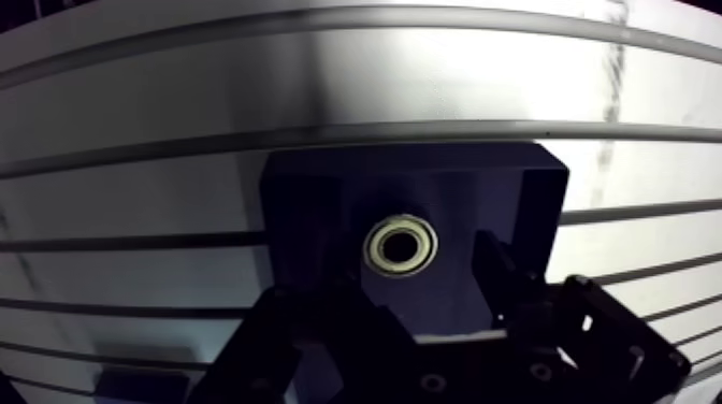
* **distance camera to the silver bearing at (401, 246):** 18.4 cm
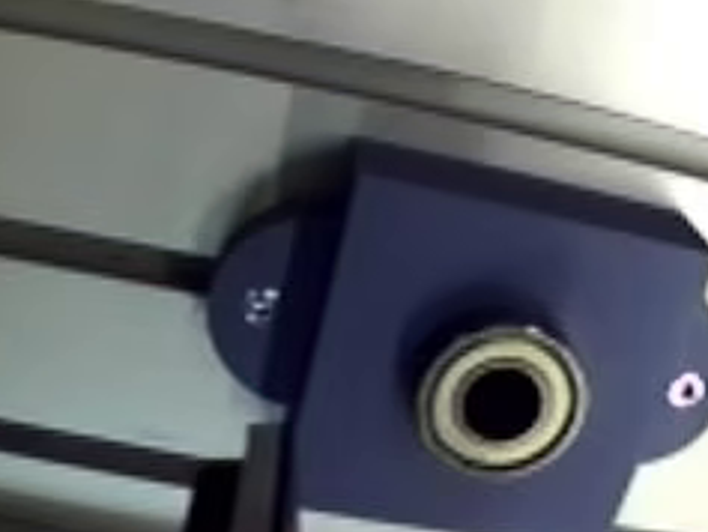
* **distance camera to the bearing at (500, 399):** 22.9 cm
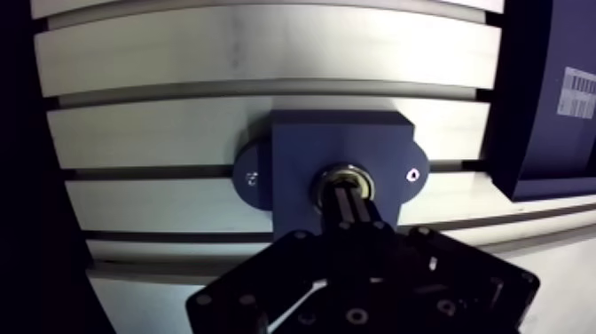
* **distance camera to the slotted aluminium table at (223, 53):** 17.0 cm
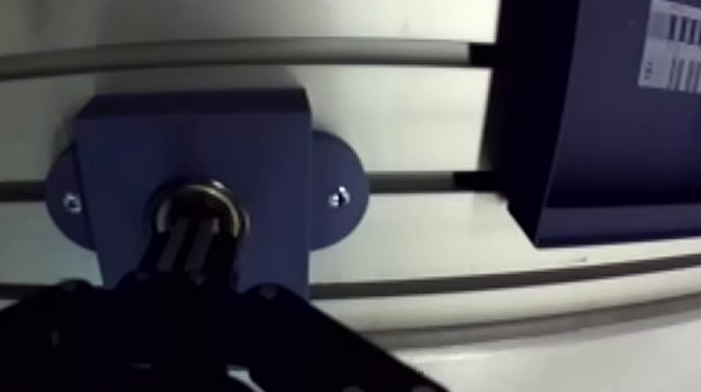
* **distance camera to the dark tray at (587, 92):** 19.3 cm
